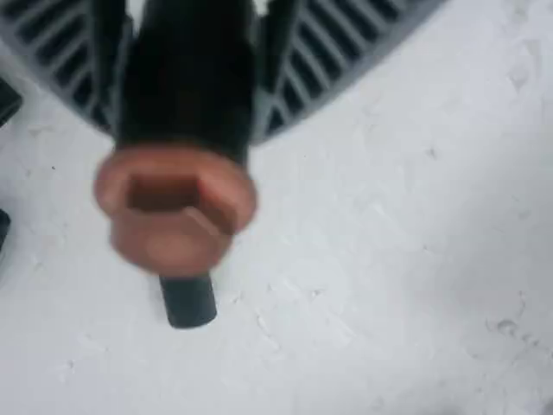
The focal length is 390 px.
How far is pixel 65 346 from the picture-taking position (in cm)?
25.7

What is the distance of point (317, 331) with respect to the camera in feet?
0.834

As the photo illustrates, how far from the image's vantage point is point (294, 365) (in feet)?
0.808

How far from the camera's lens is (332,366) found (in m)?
0.245

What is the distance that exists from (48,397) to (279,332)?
0.150m

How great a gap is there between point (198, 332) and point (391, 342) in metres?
0.124

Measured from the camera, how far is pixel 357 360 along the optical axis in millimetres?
246

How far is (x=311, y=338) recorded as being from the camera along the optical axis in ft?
0.828

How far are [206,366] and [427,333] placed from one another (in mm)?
141

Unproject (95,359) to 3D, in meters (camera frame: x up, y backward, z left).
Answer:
(-0.101, -0.253, 0.113)

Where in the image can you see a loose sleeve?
(187, 300)

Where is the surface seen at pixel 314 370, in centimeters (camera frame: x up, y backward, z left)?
(-10.5, -24.4, -2.7)

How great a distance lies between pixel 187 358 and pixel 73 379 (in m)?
0.073

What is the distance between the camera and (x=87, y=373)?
25.0 centimetres

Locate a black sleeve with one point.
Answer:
(186, 78)

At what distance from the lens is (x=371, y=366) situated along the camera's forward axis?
24.4 cm
